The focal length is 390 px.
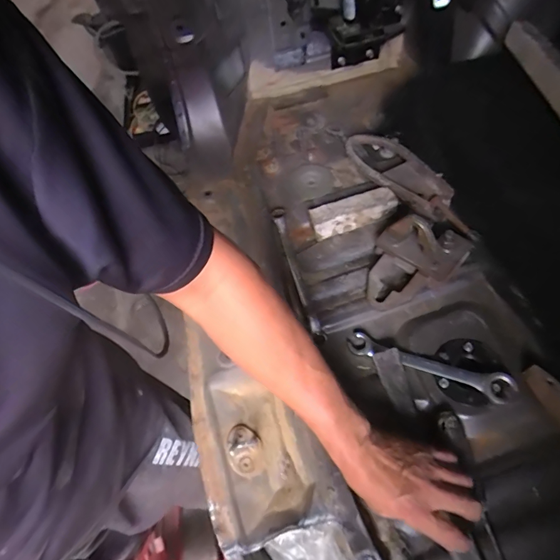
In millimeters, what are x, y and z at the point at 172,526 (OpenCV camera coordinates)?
(-294, 679, 1078)

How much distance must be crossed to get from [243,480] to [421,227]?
0.384 metres

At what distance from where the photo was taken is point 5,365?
23.1cm

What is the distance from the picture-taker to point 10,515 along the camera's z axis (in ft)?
0.908

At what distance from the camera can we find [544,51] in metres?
0.624

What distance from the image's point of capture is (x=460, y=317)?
1.778 feet

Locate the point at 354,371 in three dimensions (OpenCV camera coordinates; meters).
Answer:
(0.104, 0.128, 0.537)

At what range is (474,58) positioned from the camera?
2.391ft

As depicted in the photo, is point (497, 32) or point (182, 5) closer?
point (182, 5)

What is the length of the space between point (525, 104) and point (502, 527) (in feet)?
1.911

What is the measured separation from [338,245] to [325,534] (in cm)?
40.6

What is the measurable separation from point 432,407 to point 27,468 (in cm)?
42.6

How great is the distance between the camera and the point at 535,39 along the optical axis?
64.2 centimetres

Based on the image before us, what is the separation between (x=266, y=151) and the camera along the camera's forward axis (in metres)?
0.772

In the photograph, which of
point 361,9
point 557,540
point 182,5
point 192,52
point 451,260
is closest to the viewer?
point 557,540

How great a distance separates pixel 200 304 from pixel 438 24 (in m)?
0.611

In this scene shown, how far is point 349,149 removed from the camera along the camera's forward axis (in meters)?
0.711

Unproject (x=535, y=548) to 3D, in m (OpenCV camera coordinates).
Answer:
(0.281, 0.294, 0.411)

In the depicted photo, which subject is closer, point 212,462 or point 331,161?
point 212,462

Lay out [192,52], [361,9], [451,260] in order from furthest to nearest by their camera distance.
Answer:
[361,9] > [192,52] > [451,260]

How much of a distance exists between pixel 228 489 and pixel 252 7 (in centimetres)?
80.1

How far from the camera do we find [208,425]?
50.4 centimetres

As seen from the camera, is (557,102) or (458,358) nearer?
(458,358)
